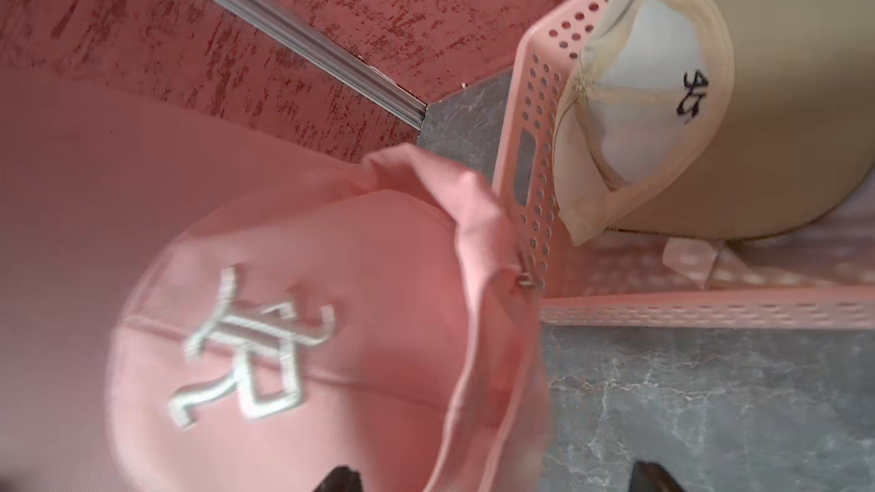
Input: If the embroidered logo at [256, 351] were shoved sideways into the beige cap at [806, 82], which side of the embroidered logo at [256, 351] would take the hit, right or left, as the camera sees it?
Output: Right
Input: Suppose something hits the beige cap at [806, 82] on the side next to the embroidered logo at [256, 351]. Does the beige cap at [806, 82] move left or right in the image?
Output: Right
